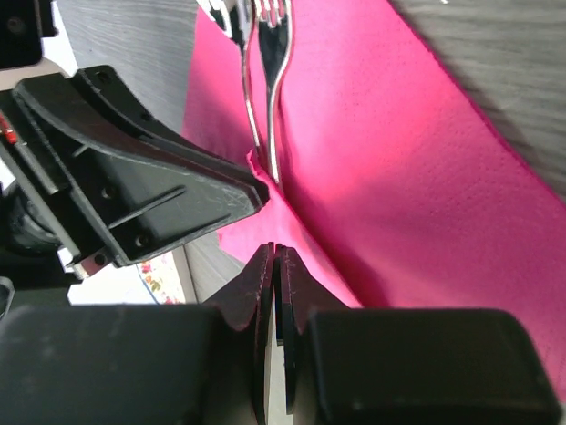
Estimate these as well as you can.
Question: Tell me whether the spot at x=332, y=25 is closer to the camera than the spot at x=216, y=106.
(A) Yes
(B) No
Answer: A

Question: Tell me whether the spot at x=334, y=298 is closer to the camera than the spot at x=125, y=167.
(A) No
(B) Yes
Answer: B

Question: Tell me whether the spot at x=119, y=97 is closer to the camera than the spot at x=485, y=214.
(A) Yes
(B) No
Answer: B

Question: Can you estimate how far the spot at x=125, y=167 is from the spot at x=332, y=25?
(A) 40.1 centimetres
(B) 21.6 centimetres
(C) 11.7 centimetres
Answer: C

Question: What's the straight distance from the spot at x=485, y=214 over to the spot at x=334, y=298?
(A) 0.6 centimetres
(B) 4.7 centimetres
(C) 2.4 centimetres
(D) 1.2 centimetres
Answer: B

Question: Distance between the spot at x=119, y=97 and the spot at x=506, y=75 please
(A) 10.2 centimetres
(B) 18.0 centimetres
Answer: B

